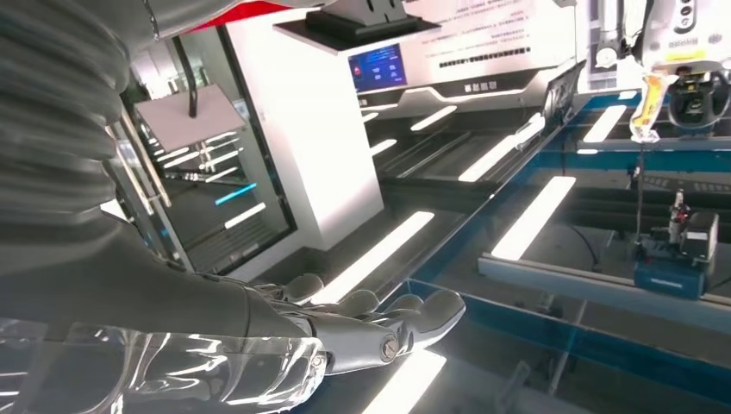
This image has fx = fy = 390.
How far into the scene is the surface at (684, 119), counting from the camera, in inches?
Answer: From where the picture was taken, the surface at (684, 119) is about 67.2 in away.
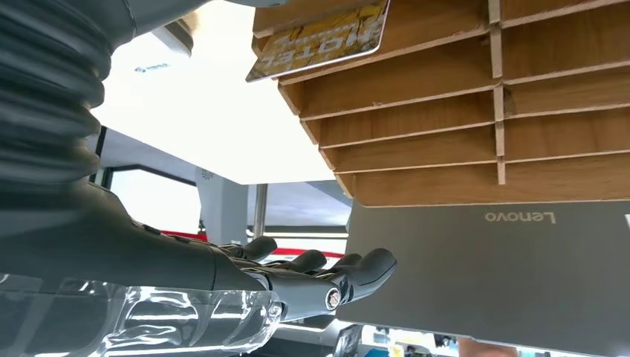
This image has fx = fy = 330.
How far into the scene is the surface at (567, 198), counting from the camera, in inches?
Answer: From where the picture was taken, the surface at (567, 198) is about 6.4 in away.
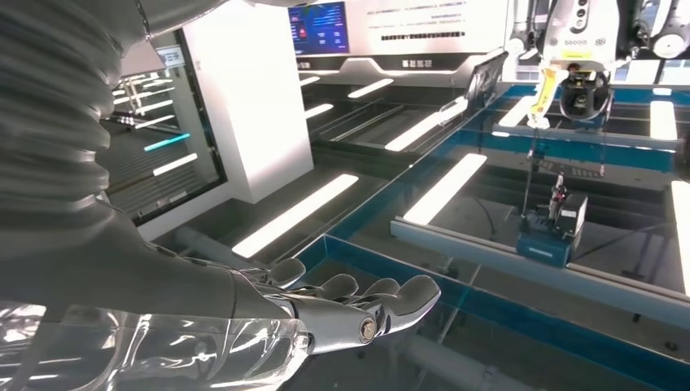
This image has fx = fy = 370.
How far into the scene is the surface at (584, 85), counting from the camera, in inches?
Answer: From where the picture was taken, the surface at (584, 85) is about 67.2 in away.
